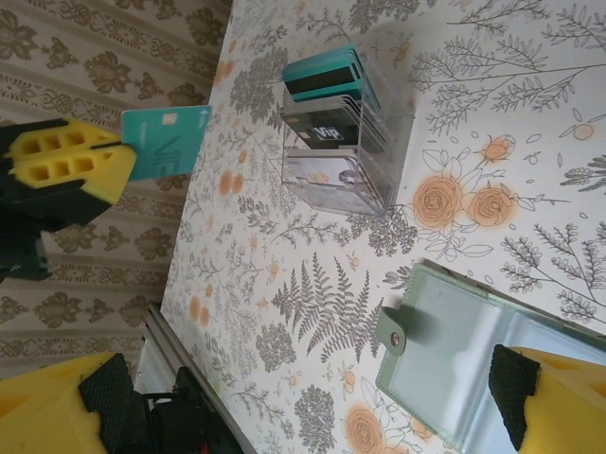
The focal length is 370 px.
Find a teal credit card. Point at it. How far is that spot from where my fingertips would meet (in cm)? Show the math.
Where the fingertips would meet: pixel (310, 367), depth ≈ 9.3 cm
Teal credit card: pixel (165, 136), depth ≈ 24.7 cm
Forward = object depth − fingertip depth = 24.7 − 9.3 = 15.4 cm
Right of the fingertips ≈ -9.6 cm
Down from the fingertips ≈ -9.6 cm
Total distance = √(forward² + right² + down²) = √(15.4² + (-9.6)² + (-9.6)²) = 20.5 cm
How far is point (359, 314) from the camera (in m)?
0.32
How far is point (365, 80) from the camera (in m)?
0.27
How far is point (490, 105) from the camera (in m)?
0.25
